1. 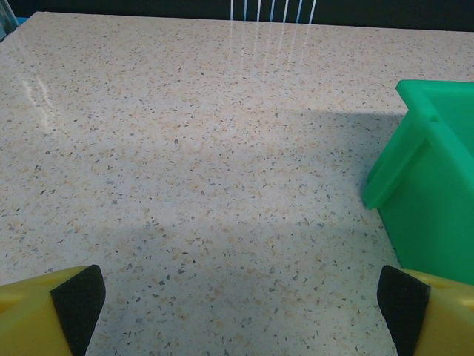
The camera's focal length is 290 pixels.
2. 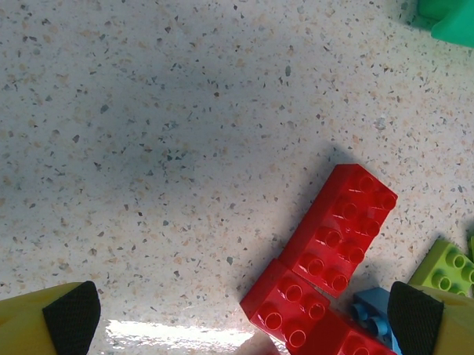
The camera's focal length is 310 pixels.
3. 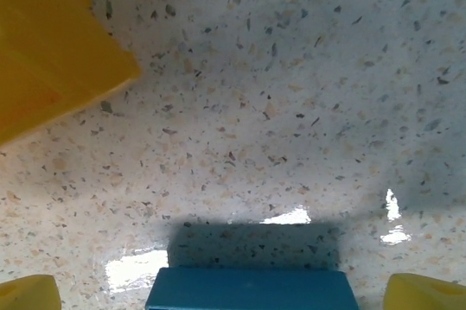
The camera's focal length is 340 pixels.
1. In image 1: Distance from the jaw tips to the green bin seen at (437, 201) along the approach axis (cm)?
5.3 centimetres
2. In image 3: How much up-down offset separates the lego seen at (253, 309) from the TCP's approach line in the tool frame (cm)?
down by 1.1 centimetres
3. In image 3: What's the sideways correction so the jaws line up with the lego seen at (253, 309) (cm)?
right by 1.0 centimetres
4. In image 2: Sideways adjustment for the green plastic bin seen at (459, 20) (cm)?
right by 10.3 centimetres
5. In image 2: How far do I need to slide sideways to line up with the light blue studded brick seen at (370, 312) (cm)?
right by 6.9 centimetres
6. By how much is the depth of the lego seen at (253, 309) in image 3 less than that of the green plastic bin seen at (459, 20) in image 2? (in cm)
4.5 centimetres
